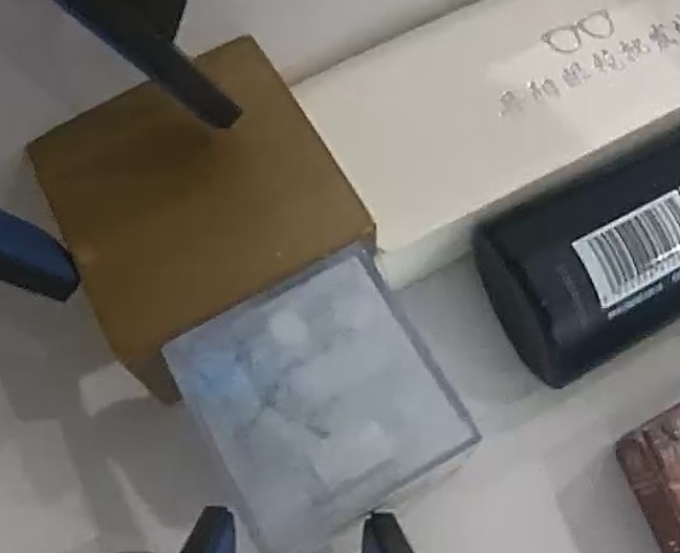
depth reading for the point at column 591, row 194 ... 17.8 centimetres
the point at column 400, row 91 depth ... 19.1 centimetres
the point at column 36, row 540 camera distance ... 18.4 centimetres
the point at column 84, row 425 observed depth ... 19.4 centimetres
